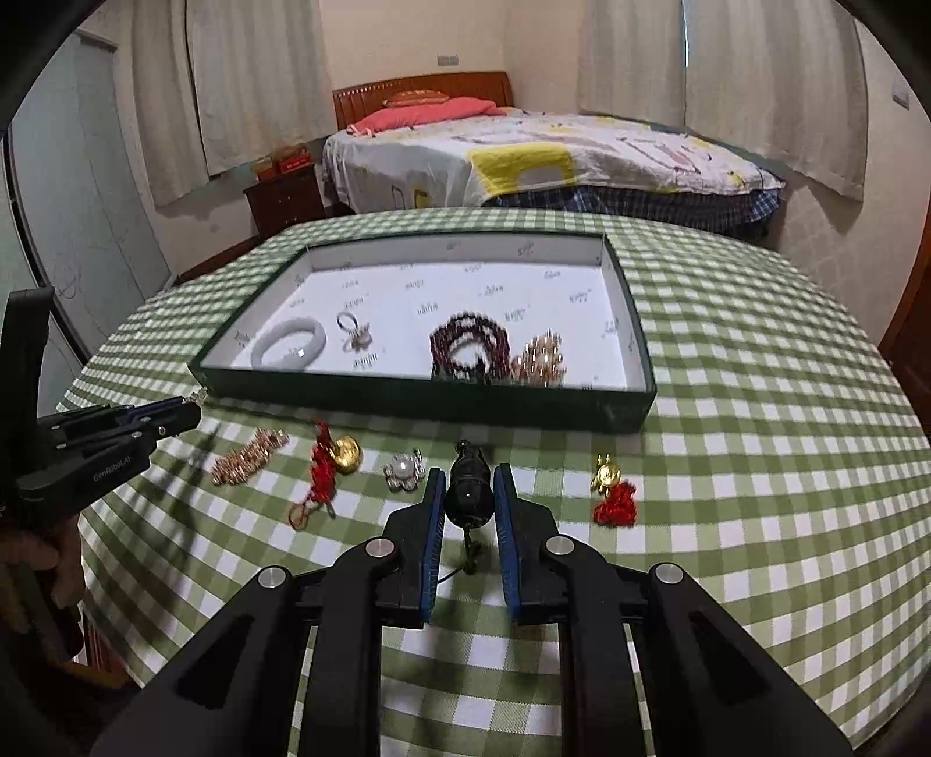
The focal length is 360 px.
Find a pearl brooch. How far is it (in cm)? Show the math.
Position in the image: (403, 469)
Endpoints: (385, 478), (425, 467)
Apparent size = √((425 - 385)² + (478 - 467)²) = 41 px
Physical size ≈ 2.2 cm
Distance from the camera = focal length · physical size / apparent size = 360 · 2.2 / 41 = 19.3 cm
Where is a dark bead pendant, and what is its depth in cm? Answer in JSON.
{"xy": [469, 492], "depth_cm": 11.2}
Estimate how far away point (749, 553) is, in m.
0.12
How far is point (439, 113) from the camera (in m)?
1.65
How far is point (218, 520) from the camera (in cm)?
16.6
